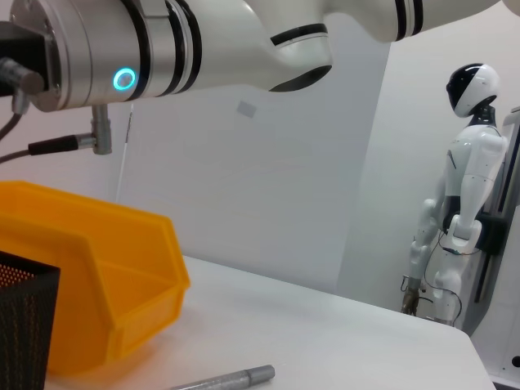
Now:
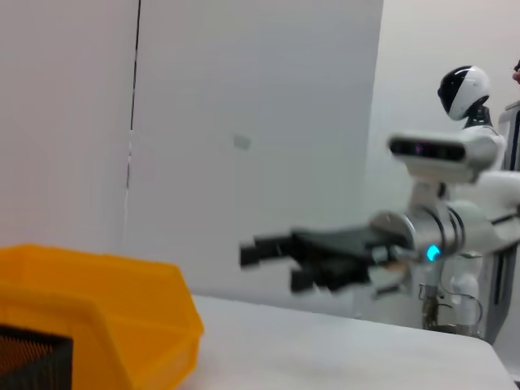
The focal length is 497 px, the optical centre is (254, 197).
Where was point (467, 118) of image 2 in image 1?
[472, 116]
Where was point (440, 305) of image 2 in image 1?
[420, 298]
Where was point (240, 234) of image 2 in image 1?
[235, 200]
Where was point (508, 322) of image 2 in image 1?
[486, 321]
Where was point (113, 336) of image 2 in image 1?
[100, 274]
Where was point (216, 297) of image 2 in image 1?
[203, 259]
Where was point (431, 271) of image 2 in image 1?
[416, 264]
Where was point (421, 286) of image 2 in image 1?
[404, 278]
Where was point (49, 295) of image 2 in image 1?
[40, 227]
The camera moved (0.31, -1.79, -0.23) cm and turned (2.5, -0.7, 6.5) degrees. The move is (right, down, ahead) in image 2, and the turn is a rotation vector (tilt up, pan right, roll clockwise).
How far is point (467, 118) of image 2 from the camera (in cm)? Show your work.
Same point in image 1: (472, 116)
Lens distortion: small
Without the rotation = (472, 116) rotated by (-2.5, 0.7, -6.5) degrees = (468, 113)
Disparity in y = 113 - 118 = -5 px, too small to triangulate
Depth by eye ~ 197.0 cm
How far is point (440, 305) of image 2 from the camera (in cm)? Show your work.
Same point in image 1: (420, 298)
Lens distortion: small
Without the rotation = (420, 298) rotated by (-2.5, 0.7, -6.5) degrees = (440, 301)
Disparity in y = 301 - 305 = -4 px, too small to triangulate
Depth by eye ~ 218.9 cm
